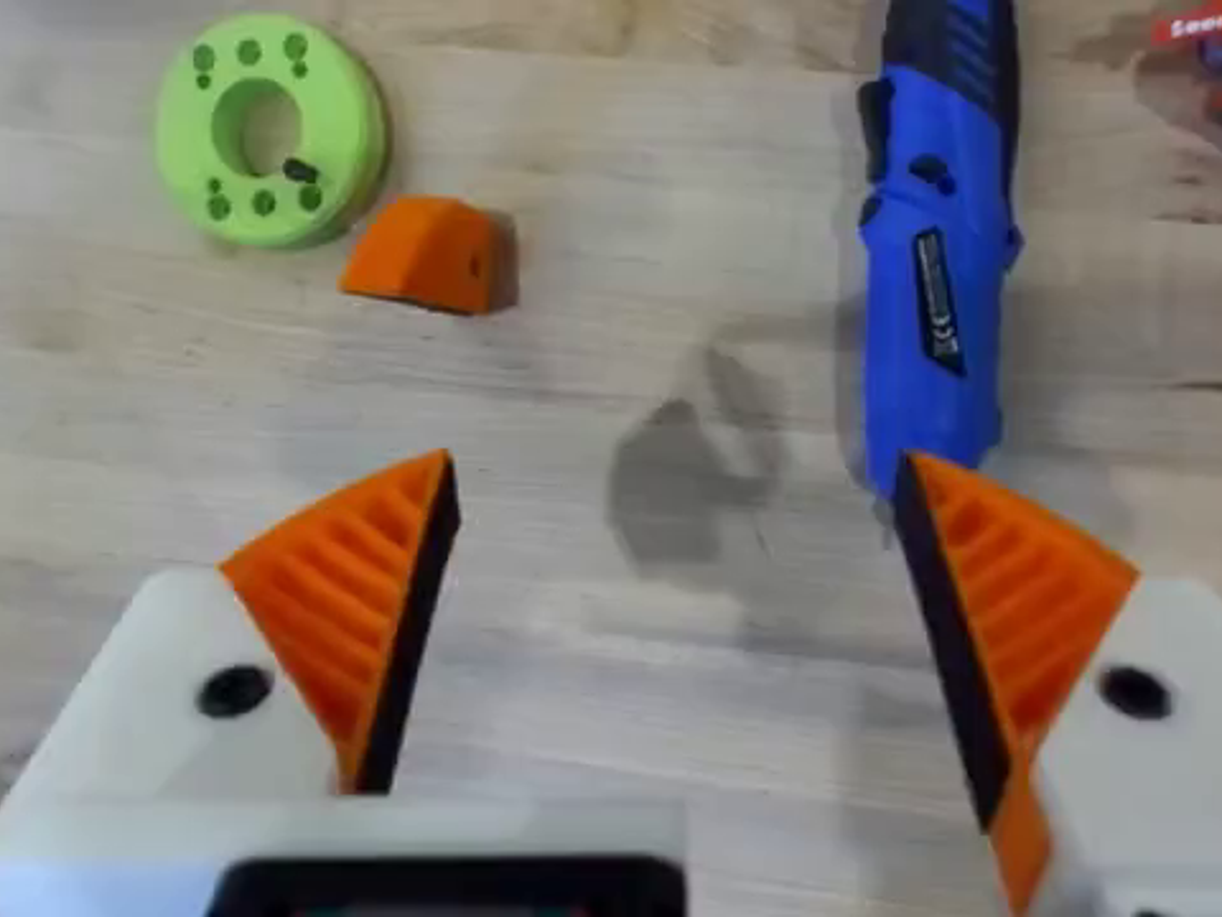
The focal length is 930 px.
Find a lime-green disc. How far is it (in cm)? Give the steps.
Position in the image: (263, 54)
Opposite edges: (156, 131), (385, 131)
Size in the image = 385 - 156 = 229 px
Real size ≈ 9.0 cm
Distance from the camera = focal length * real size / size in the image = 930 * 9.0 / 229 = 36.6 cm
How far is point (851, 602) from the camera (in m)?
0.366
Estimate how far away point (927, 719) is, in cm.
36.6
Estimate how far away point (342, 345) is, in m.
0.382
